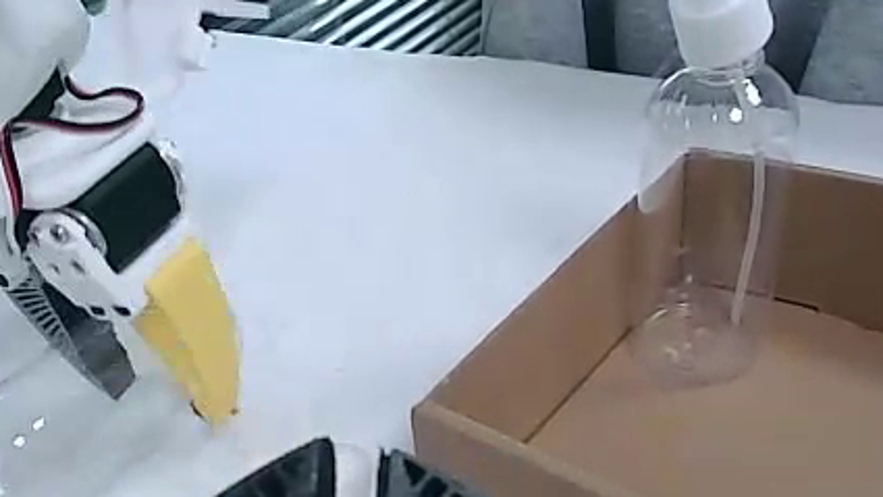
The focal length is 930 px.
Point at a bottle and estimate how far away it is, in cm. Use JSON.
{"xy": [711, 213], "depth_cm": 28.4}
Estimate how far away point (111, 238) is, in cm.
24.7
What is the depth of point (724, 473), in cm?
27.8
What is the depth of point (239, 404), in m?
0.322
